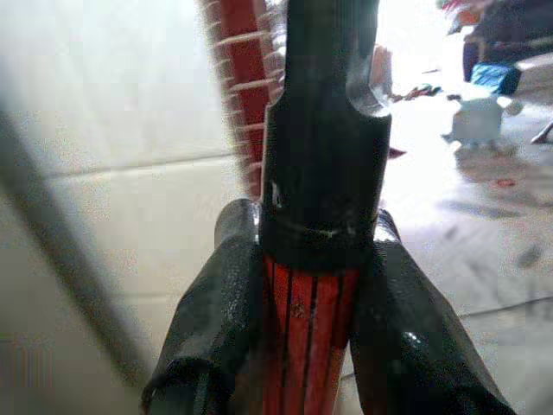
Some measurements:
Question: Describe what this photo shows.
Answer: Two dark gripper fingers hold a long object with a black upper part and a red, ridged lower part. A pale tiled wall with a strip of red tiles is on the left. On the right is a bright, light-coloured floor with some blurry items in the background.

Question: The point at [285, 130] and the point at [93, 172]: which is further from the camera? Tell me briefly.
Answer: It's the point at [93, 172].

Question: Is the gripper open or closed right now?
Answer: It is closed around an object.

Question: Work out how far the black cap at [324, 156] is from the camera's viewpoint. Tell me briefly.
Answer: About 5.9 centimetres from the camera.

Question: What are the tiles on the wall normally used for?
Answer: Covering and protecting the wall.

